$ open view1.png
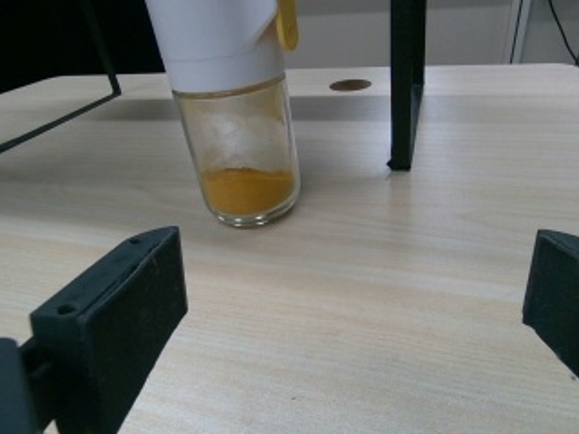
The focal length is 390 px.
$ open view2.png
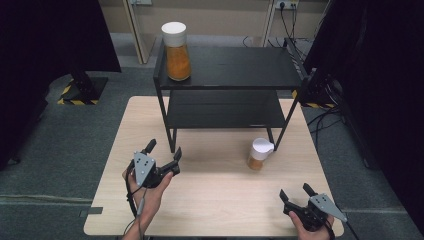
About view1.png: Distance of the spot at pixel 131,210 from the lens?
0.298 m
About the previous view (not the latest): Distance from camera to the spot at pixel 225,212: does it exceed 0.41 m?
no
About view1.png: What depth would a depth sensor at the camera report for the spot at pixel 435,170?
0.297 m
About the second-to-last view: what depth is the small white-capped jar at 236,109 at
0.215 m
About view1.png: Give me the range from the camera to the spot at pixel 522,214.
0.239 m
